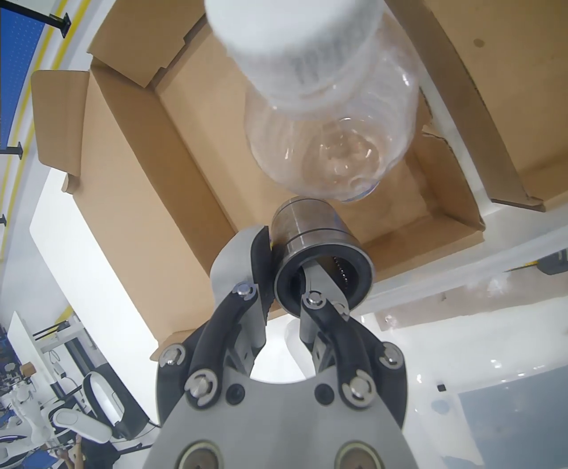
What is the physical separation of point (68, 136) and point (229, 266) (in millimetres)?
335

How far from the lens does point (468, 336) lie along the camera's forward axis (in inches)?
7.85

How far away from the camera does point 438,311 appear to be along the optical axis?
0.668ft

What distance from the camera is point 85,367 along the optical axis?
2.334 metres

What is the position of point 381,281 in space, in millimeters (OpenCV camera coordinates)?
(68, 25, 141)

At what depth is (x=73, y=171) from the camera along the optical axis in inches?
12.44

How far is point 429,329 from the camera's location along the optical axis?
0.696ft

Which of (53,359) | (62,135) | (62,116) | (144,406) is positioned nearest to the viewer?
(62,116)

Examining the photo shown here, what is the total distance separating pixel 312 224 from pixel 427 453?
1.195 feet

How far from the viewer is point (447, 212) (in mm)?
164

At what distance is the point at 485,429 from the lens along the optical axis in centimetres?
21.4

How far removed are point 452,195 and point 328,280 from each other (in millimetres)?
116

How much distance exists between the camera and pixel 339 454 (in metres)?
0.047

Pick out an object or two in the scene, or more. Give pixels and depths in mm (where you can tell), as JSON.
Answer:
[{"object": "metal bearing sleeve", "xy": [310, 242], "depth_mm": 110}, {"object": "clear bottle", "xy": [328, 111]}]

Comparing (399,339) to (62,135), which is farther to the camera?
(62,135)

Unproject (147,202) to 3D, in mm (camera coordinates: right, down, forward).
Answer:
(-144, -45, 226)

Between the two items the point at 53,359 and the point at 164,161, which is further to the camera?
the point at 53,359

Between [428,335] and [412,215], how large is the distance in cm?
12.9
